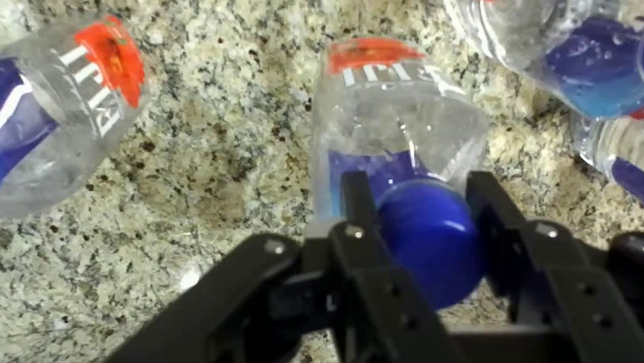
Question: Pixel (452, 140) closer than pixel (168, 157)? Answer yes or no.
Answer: yes

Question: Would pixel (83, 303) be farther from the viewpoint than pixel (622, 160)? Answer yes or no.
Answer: yes

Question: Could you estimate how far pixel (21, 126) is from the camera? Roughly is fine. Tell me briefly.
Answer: It's about 8 in away.

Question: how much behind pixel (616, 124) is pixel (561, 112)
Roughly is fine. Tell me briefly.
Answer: Close to 2 in.

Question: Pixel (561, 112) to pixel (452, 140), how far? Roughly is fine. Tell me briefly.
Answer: Around 9 in, point to point.

